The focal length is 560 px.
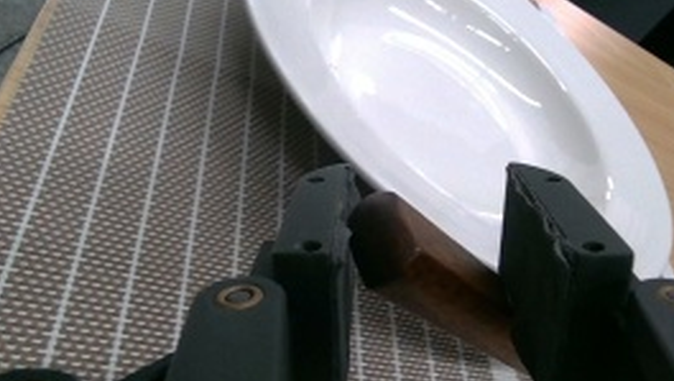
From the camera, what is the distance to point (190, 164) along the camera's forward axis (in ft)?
0.56

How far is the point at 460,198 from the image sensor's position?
0.707ft

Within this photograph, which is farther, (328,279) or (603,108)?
(603,108)

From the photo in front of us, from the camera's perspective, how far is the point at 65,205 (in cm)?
14.5

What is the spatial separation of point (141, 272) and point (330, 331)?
80 mm

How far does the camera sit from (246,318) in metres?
0.07

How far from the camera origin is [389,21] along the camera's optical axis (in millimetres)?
266

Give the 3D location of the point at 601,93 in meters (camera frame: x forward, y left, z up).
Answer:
(0.285, -0.141, 0.052)

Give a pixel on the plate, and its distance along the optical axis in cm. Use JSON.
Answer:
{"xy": [565, 77], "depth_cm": 28.4}

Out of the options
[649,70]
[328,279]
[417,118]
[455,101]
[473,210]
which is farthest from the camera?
[649,70]

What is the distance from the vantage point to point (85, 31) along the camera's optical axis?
18.3 centimetres

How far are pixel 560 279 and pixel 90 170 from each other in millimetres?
126

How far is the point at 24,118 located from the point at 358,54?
132 mm

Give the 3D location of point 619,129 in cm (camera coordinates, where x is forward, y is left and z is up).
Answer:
(27.0, -14.4, 3.1)

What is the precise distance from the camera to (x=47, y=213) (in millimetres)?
141

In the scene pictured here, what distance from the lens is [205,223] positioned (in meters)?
0.16

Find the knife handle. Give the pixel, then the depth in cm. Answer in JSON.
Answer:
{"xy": [432, 279], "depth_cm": 9.0}

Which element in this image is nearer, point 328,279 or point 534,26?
point 328,279

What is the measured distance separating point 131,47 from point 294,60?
57 mm
